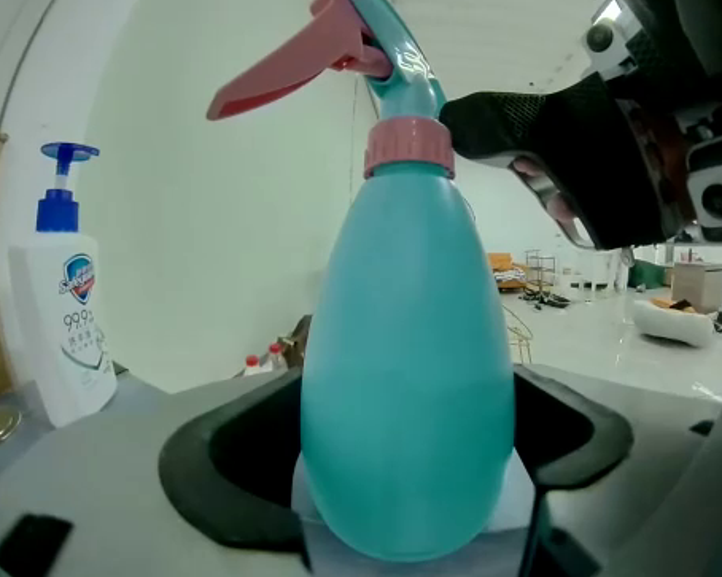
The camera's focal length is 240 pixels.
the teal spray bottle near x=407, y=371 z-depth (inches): 2.6
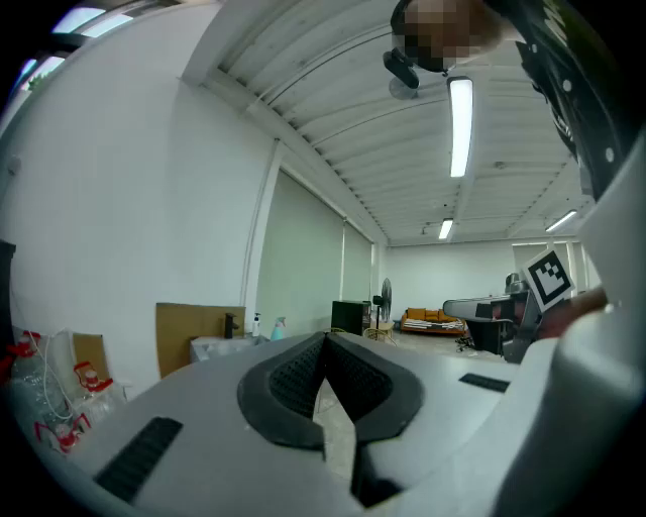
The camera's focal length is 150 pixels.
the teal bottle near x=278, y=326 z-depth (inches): 35.6
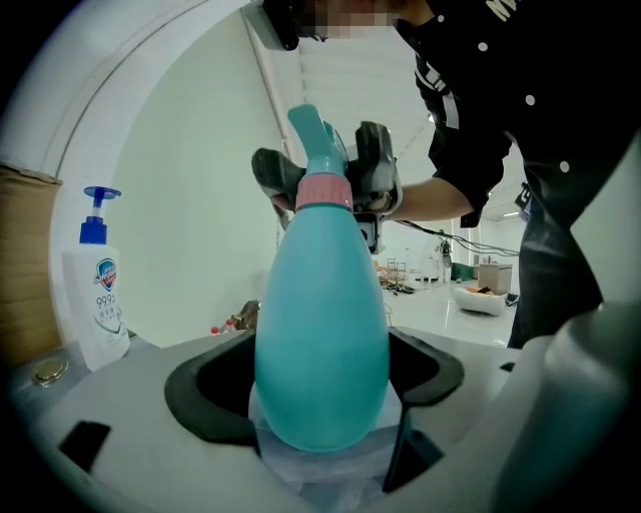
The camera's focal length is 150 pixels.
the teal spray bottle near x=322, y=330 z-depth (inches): 2.6
